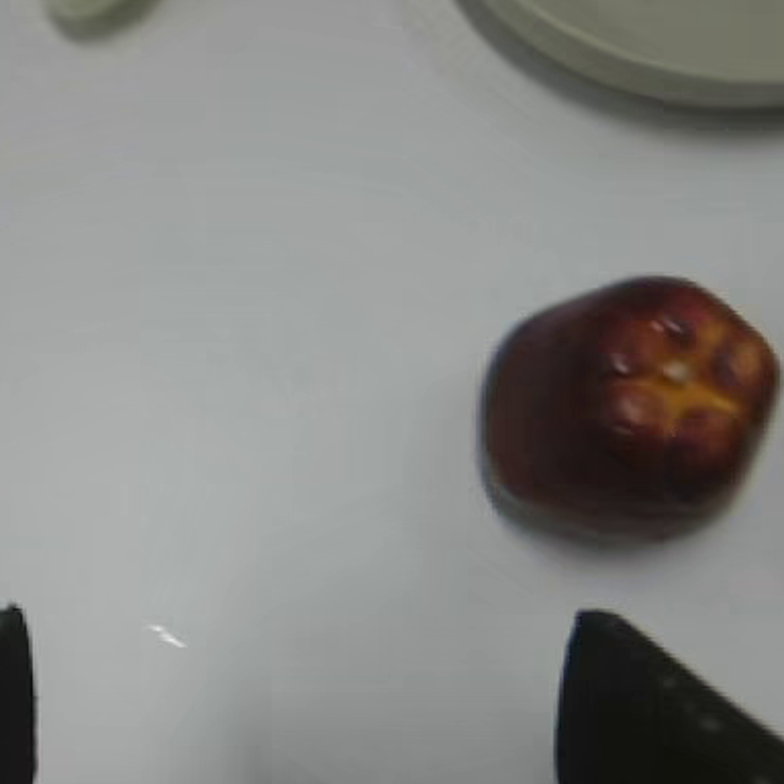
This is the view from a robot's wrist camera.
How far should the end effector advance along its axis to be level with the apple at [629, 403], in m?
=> 0.090 meters
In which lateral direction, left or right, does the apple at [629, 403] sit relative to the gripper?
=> right
